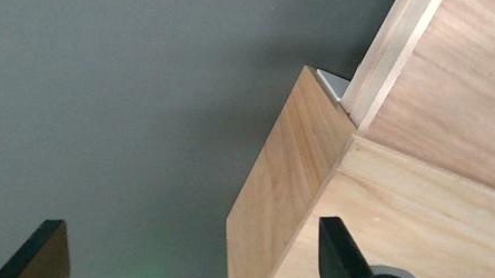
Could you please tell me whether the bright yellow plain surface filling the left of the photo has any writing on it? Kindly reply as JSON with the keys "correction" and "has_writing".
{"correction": "The plain surface on the left is dark grey, not bright yellow.", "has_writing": false}
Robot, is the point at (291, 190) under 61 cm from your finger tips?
yes
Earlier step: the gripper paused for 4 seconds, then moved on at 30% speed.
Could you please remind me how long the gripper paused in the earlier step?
4 seconds
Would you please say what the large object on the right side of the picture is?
A box-like wooden structure
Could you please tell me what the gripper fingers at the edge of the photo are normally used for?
Grasping and holding objects
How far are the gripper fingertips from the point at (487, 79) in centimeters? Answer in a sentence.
I estimate 39.6 cm.
